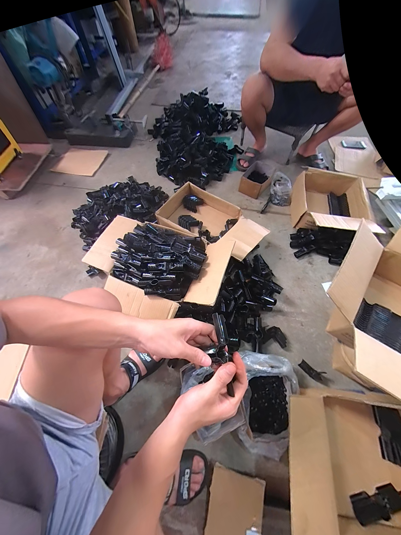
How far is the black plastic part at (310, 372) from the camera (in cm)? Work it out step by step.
Opposite edges: (297, 364), (323, 379)
True size ≈ 10.6 cm
Size in pixels = √((323 − 297)² + (379 − 364)²) = 30 px
Focal length ≈ 180 px
Distance from the camera = focal length × true size ÷ size in pixels = 180 × 10.6 ÷ 30 = 63.6 cm
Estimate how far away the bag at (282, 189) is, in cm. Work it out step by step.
Opposite edges: (282, 172), (278, 206)
True size ≈ 20.4 cm
Size in pixels = √((282 − 278)² + (206 − 172)²) = 34 px
Distance from the camera = focal length × true size ÷ size in pixels = 180 × 20.4 ÷ 34 = 108.0 cm
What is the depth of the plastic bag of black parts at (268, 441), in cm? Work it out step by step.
Opposite edges: (271, 354), (266, 458)
True size ≈ 33.2 cm
Size in pixels = √((271 − 266)² + (458 − 354)²) = 104 px
Distance from the camera = focal length × true size ÷ size in pixels = 180 × 33.2 ÷ 104 = 57.5 cm
